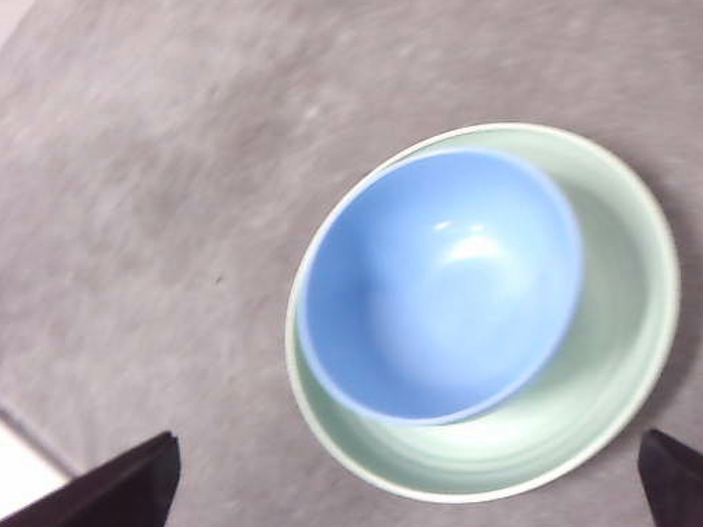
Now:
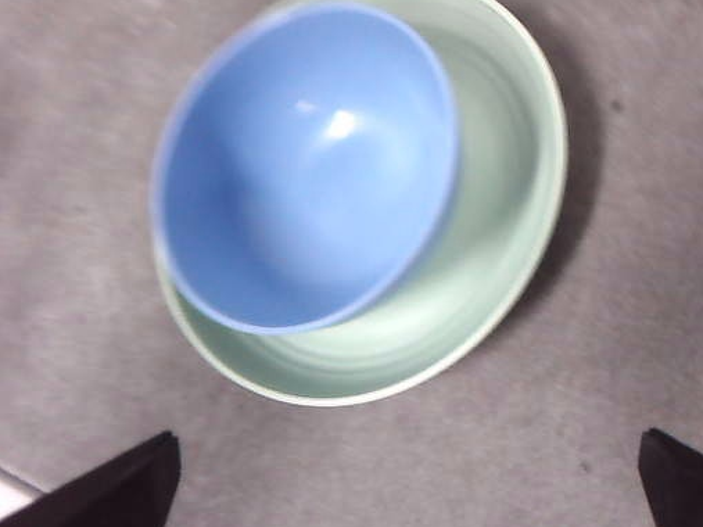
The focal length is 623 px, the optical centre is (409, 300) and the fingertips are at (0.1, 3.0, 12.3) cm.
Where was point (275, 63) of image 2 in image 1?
[422, 187]
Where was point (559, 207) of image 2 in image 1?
[666, 353]
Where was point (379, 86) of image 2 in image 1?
[509, 220]
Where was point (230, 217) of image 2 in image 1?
[361, 310]
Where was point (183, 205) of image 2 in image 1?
[322, 292]
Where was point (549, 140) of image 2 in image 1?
[659, 291]
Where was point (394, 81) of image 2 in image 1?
[523, 217]
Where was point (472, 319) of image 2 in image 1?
[567, 445]
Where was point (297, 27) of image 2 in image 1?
[449, 163]
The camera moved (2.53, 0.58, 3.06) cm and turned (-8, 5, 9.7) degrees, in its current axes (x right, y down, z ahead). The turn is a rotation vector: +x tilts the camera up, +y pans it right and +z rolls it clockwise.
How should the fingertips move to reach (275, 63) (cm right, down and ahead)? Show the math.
In image 1: (422, 187)
Lens distortion: small
Without the rotation = (422, 187) rotated by (8, -5, -9.7) degrees = (340, 98)
Shift in x = 340 − 275 = 65 px
Pixels from centre = 340 − 409 = -69 px
Depth = (focal length × move right − pixels from centre × move ahead) ÷ shift = (623 × 2.53 − (-69) × 3.06) ÷ 65 = (1576.19 − (-211.14)) ÷ 65 = 1787.33 ÷ 65 = 27.5 cm
Right of the camera = (x − centre x) × depth ÷ focal length = (275 − 409) × 27.5 ÷ 623 = -5.9 cm
Down from the camera = (y − centre y) × depth ÷ focal length = (63 − 300) × 27.5 ÷ 623 = -10.5 cm
From the fingertips = (right, down, depth) − fingertips = (-5.9, -10.5, 27.5) − (0.1, 3.0, 12.3) = (-6.0, -13.5, 15.2) cm
Would the fingertips close on that exact spot? no
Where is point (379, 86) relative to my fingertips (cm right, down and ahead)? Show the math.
In image 1: (509, 220)
Lens distortion: small
Without the rotation = (509, 220) rotated by (8, -5, -9.7) degrees = (434, 119)
Shift in x = 434 − 379 = 55 px
Pixels from centre = 434 − 409 = 25 px
Depth = (focal length × move right − pixels from centre × move ahead) ÷ shift = (623 × 2.53 − 25 × 3.06) ÷ 55 = (1576.19 − 76.5) ÷ 55 = 1499.69 ÷ 55 = 27.3 cm
Right of the camera = (x − centre x) × depth ÷ focal length = (379 − 409) × 27.3 ÷ 623 = -1.3 cm
Down from the camera = (y − centre y) × depth ÷ focal length = (86 − 300) × 27.3 ÷ 623 = -9.4 cm
From the fingertips = (right, down, depth) − fingertips = (-1.3, -9.4, 27.3) − (0.1, 3.0, 12.3) = (-1.4, -12.4, 15.0) cm
Would the fingertips close on that exact spot? no
